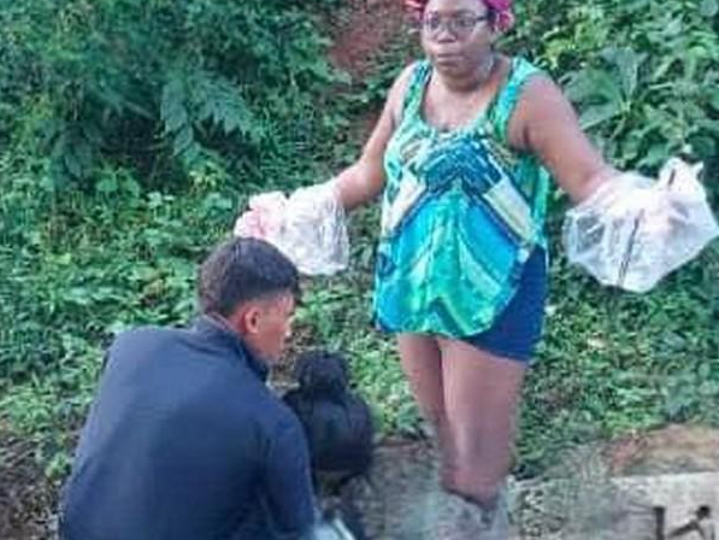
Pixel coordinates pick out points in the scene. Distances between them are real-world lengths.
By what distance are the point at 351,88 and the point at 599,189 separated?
10.9ft

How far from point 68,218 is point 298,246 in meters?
2.09

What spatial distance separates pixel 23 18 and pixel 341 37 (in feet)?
4.66

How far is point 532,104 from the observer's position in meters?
5.02

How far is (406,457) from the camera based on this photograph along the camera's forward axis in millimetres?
5679

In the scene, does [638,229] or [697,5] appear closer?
[638,229]

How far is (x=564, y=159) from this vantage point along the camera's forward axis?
16.4ft

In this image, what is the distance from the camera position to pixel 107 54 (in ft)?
25.0

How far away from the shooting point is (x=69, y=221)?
7.35 metres

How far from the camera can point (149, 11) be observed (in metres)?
7.73

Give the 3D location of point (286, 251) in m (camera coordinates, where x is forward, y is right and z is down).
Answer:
(5.45, -0.19, -0.05)

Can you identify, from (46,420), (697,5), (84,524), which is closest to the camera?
(84,524)

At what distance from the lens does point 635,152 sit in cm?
676

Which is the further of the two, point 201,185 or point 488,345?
point 201,185

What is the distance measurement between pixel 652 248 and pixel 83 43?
129 inches

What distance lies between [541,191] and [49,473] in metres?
1.69

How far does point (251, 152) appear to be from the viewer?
779 cm

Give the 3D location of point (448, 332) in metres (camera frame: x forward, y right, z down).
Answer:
(5.16, 0.22, 0.15)

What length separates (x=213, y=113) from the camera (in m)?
7.66

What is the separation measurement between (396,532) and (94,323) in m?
1.51

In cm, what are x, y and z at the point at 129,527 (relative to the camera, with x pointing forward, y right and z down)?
(463, -51, 58)

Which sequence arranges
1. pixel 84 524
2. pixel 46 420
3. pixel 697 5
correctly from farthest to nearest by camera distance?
pixel 697 5, pixel 46 420, pixel 84 524

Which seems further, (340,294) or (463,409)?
(340,294)
